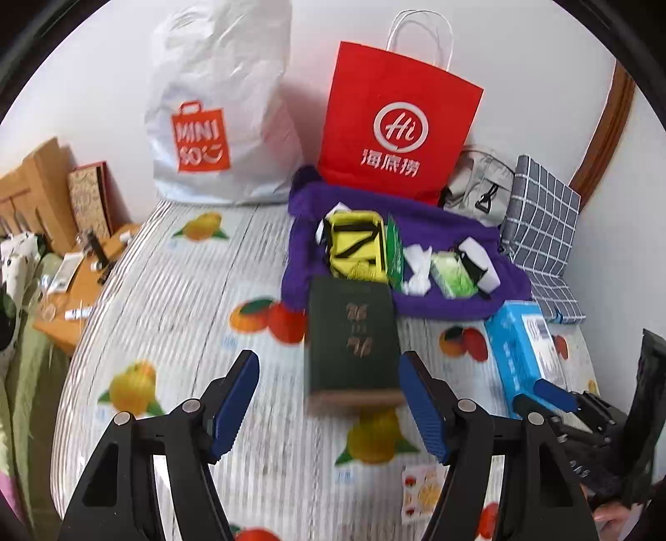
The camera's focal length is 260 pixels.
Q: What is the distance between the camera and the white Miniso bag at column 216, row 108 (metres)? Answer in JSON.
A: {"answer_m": 0.220}
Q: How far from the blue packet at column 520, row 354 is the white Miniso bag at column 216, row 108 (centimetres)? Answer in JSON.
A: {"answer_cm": 46.4}
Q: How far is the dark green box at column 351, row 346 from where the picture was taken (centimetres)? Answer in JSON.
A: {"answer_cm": 20.0}
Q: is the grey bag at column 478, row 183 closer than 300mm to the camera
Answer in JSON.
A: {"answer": false}
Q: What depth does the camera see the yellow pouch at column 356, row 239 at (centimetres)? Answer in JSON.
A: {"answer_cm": 31.8}
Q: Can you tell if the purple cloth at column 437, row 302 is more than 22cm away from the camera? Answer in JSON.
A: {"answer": true}
